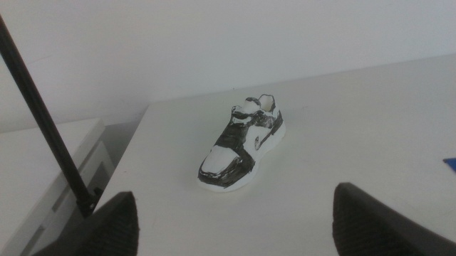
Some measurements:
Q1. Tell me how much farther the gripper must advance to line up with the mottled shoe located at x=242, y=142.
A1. 246 millimeters

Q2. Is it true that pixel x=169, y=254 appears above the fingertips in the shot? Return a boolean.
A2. false

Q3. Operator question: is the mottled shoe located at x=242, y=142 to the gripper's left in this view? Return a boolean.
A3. false

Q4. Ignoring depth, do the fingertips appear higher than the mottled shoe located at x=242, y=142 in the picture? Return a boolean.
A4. false

